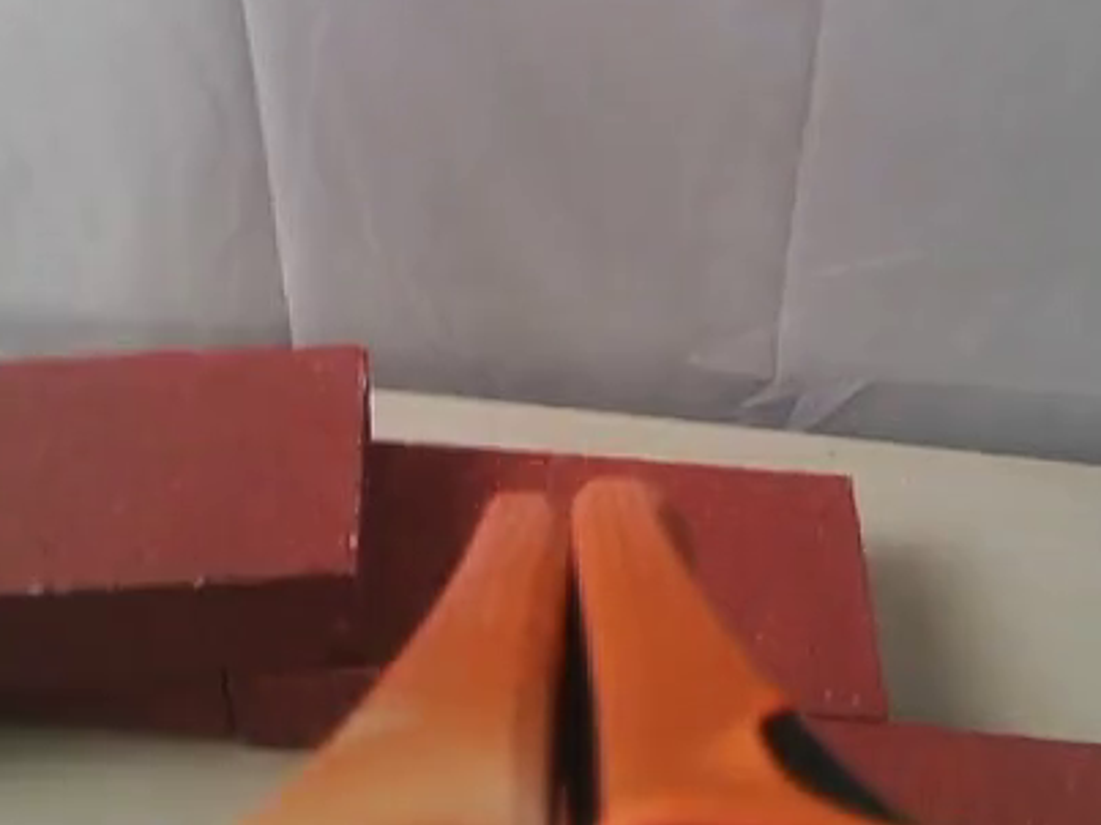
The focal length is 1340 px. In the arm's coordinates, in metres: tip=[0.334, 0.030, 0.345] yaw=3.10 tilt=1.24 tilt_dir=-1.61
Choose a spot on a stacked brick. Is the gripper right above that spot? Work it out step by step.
Stacked brick: pixel (39, 479)
Going straight down, the gripper lands: below the image
Gap right in the image ≈ -0.182 m
Gap up in the image ≈ 0.239 m
Image right, in the arm's axes = (cos(yaw), sin(yaw)) = (cos(3.10), sin(3.10)) = (-0.999, 0.042)
Image up, in the arm's axes = (-sin(yaw), cos(yaw)) = (-0.042, -0.999)
Move = gap right × image right + gap up × image up = -0.182 × (-0.999, 0.042) + 0.239 × (-0.042, -0.999) = (0.172, -0.246) m
Target = tip + move = (0.334, 0.030) + (0.172, -0.246) = (0.506, -0.216) m
Distance to move = √(0.172² + (-0.246)²) = 0.300 m
Lined up (within 0.02 m)? 0.300 ≥ 0.02, so no
